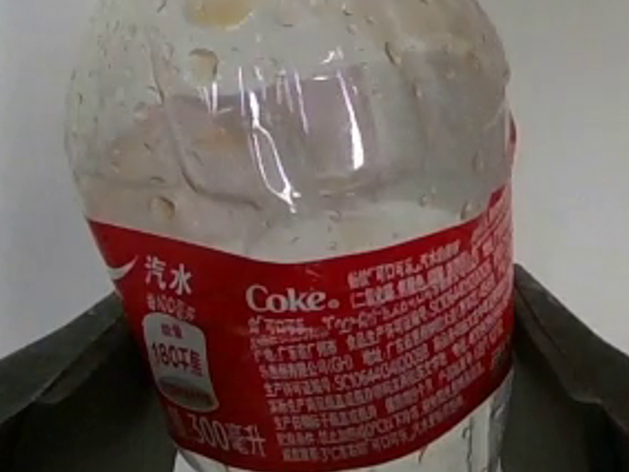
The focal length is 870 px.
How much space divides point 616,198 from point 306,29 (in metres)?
0.340

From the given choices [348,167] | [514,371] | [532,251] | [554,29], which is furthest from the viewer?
[532,251]

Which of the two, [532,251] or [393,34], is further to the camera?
[532,251]

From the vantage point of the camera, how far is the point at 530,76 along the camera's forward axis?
365 millimetres

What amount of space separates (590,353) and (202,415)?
0.156 ft

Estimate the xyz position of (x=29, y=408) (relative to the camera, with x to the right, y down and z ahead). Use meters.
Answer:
(-0.027, 0.016, 0.086)

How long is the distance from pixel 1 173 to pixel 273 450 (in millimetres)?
218

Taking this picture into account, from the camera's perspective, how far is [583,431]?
0.267 feet

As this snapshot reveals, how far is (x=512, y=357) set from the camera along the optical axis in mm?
118

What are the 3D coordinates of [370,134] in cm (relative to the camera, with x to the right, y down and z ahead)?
(0.6, -1.1, 9.2)

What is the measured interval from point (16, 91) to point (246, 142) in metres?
0.224

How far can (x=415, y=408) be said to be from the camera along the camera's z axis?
0.352 feet

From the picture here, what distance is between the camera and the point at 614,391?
89 mm

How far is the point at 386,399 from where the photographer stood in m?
0.104

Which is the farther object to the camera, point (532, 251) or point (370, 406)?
point (532, 251)

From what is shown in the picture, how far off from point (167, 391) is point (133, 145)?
0.109ft

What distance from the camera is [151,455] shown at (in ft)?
0.407

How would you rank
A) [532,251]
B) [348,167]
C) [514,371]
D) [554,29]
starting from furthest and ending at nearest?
1. [532,251]
2. [554,29]
3. [514,371]
4. [348,167]

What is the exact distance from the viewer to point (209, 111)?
93 mm

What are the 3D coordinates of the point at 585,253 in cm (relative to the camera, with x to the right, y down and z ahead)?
(12.7, 0.8, 40.1)

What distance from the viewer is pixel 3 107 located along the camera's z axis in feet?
0.959

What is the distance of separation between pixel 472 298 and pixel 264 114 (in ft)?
0.114

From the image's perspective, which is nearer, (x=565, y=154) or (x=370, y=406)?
(x=370, y=406)
